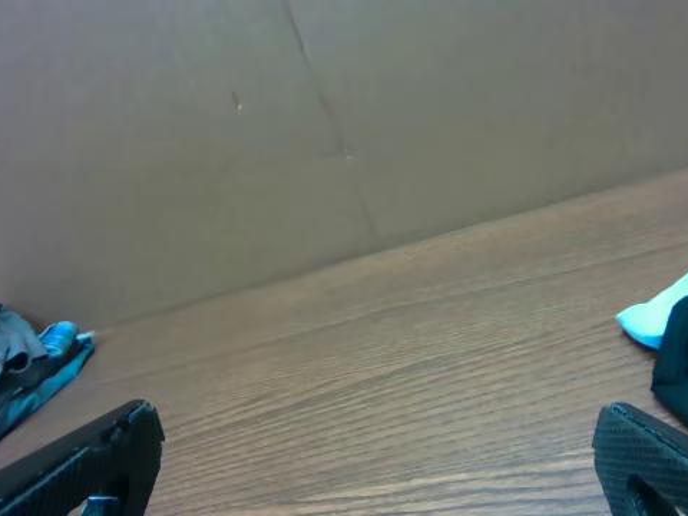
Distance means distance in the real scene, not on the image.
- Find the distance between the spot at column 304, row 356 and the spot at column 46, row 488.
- 422 mm.
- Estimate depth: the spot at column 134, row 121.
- 610 mm.
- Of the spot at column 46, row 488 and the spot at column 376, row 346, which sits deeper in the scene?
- The spot at column 376, row 346.
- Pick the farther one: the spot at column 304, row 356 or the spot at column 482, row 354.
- The spot at column 304, row 356.
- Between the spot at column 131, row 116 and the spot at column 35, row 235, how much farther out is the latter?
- 97 mm.
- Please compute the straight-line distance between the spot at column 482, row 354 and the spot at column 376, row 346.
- 110 mm.
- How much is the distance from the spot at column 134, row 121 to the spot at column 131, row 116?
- 6 mm.
